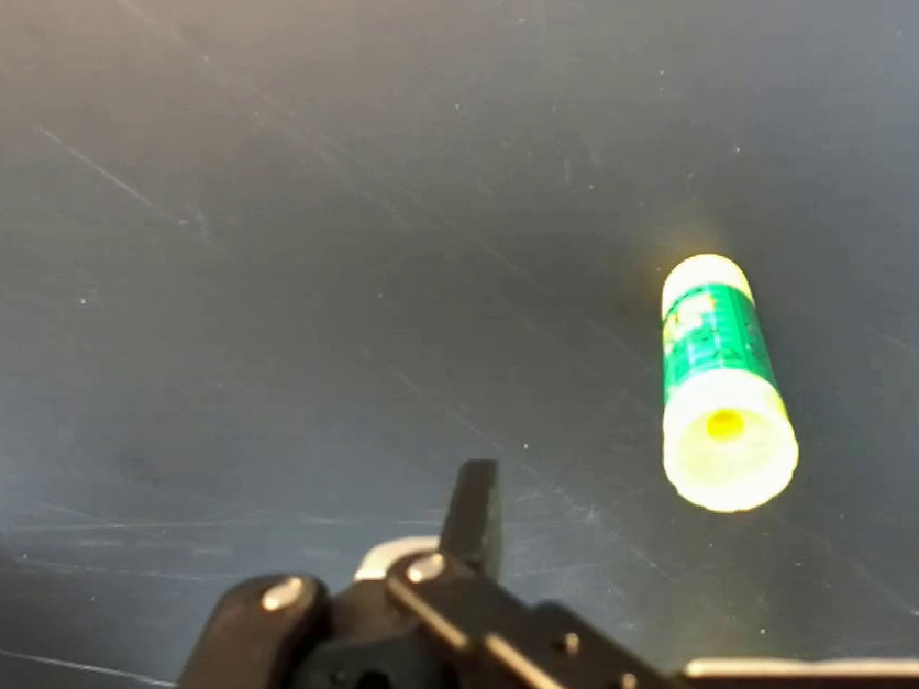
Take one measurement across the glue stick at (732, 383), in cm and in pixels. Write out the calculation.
Real size ≈ 2.9 cm
Opposite edges: (663, 383), (776, 383)
Size in pixels = 776 - 663 = 113 px
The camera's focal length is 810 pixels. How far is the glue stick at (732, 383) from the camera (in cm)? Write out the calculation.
Depth = focal length · real size / size in pixels = 810 · 2.9 / 113 = 20.8 cm
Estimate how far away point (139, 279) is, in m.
0.309
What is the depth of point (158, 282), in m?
0.309
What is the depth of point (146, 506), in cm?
36.0
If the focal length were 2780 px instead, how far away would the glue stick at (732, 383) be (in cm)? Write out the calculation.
Depth = focal length · real size / size in pixels = 2780 · 2.9 / 113 = 71.3 cm
